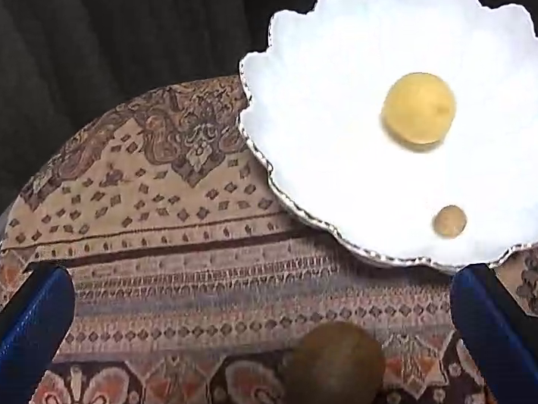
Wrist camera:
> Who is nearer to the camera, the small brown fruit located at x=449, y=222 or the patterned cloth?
small brown fruit
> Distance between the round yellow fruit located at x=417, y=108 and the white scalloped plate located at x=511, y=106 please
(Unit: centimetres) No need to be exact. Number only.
10
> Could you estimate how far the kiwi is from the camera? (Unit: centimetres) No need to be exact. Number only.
23
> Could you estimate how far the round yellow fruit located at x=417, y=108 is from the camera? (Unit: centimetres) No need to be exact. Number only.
34
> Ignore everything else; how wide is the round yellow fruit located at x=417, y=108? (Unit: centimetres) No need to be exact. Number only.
6
